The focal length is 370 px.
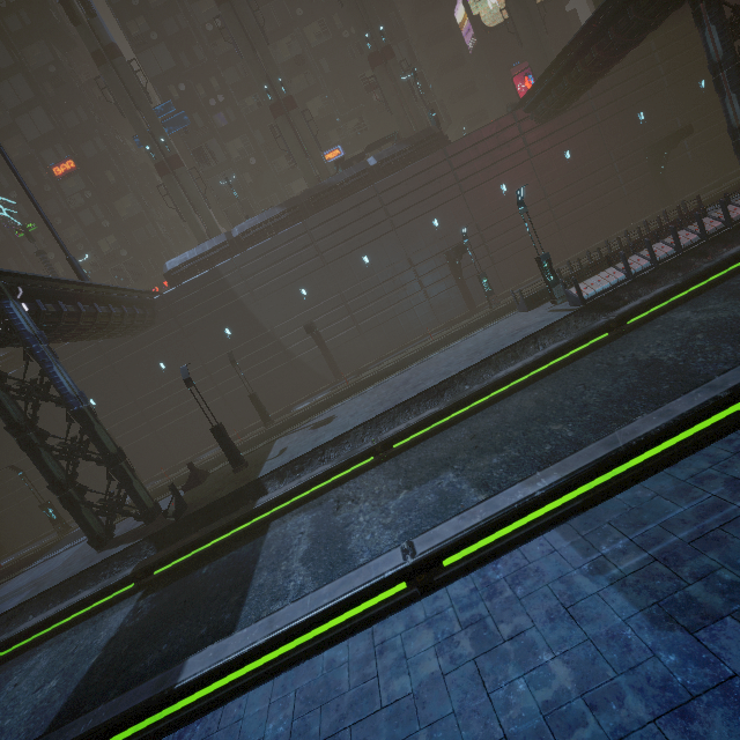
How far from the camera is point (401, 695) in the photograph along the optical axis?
14.5ft

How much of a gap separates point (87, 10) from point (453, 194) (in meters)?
31.4

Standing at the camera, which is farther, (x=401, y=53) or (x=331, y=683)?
(x=401, y=53)

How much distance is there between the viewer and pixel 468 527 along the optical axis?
23.3 ft

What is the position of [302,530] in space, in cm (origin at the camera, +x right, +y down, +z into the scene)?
(-216, 511, 1180)

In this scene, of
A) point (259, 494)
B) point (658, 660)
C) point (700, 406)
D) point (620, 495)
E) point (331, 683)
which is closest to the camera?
point (658, 660)

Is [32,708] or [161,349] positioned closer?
[32,708]

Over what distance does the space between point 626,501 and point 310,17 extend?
48315 mm

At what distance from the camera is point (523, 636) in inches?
173

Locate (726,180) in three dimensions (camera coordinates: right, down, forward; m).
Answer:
(26.48, -14.03, 27.47)

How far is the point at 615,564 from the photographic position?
4.65 m

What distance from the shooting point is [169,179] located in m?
30.7

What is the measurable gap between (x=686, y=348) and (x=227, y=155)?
40984 millimetres

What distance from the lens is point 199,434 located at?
97.3ft

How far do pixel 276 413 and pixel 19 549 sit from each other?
2183 centimetres

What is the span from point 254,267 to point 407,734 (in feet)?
92.8

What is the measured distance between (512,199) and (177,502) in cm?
3048

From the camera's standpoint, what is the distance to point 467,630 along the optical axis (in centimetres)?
479

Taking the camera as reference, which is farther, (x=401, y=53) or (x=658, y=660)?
(x=401, y=53)

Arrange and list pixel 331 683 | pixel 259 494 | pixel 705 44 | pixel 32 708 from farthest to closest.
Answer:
pixel 705 44
pixel 259 494
pixel 32 708
pixel 331 683

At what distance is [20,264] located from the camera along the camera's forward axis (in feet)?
121

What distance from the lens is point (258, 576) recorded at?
10.5 meters

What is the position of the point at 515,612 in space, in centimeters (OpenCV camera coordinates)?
(185, 308, 471)
